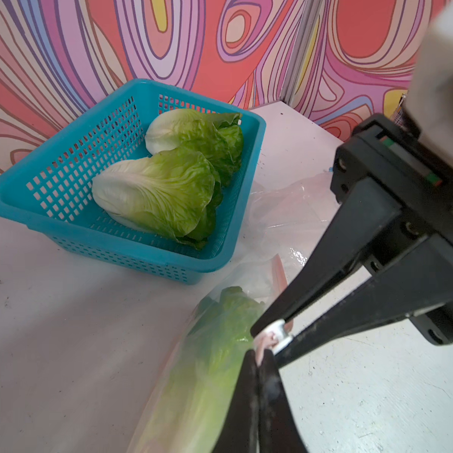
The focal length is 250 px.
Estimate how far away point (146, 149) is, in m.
0.51
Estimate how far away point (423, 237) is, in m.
0.10
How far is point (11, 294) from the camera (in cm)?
30.0
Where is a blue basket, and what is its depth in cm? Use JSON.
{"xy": [39, 194], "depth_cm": 30.9}
